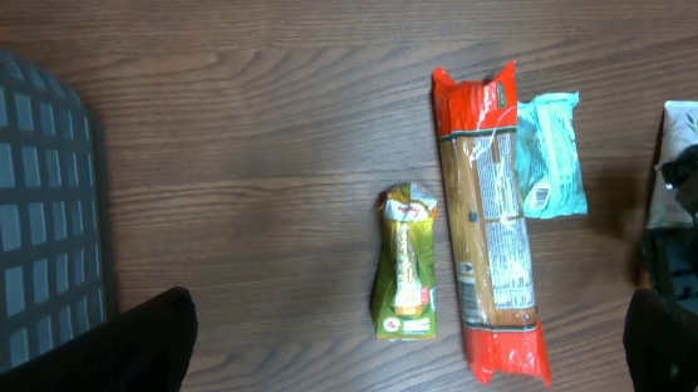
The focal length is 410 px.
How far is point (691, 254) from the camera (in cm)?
32.4
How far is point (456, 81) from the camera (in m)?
0.420
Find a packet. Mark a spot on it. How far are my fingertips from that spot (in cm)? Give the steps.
Where the fingertips would meet: at (399, 311), depth ≈ 9.5 cm
Packet: at (475, 104), depth ≈ 37.2 cm
Ahead = object depth - fingertip depth = 37.2 - 9.5 = 27.7 cm
Right of the fingertips ≈ 6.6 cm
Down from the fingertips ≈ -9.0 cm
Distance = sqrt(ahead^2 + right^2 + down^2) = sqrt(27.7^2 + 6.6^2 + (-9.0)^2) = 29.9 cm
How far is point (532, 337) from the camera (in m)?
0.370
